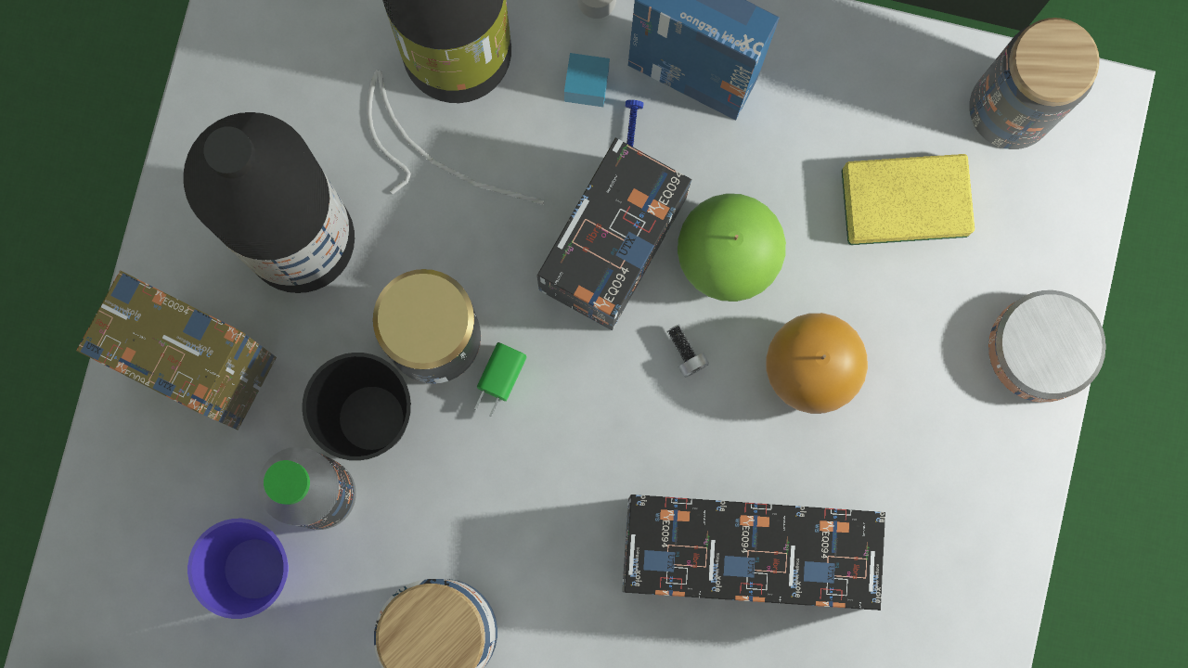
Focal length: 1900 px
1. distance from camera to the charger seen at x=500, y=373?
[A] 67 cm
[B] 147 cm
[B]
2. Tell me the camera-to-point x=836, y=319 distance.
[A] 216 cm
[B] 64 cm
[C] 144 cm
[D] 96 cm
[C]
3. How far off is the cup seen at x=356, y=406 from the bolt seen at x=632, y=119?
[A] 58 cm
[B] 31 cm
[B]
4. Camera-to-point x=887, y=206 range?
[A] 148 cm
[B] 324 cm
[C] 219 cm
[A]
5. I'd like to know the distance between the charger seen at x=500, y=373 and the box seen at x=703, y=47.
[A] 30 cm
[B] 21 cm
[A]
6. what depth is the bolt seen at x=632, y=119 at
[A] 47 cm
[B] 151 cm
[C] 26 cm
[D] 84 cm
[B]
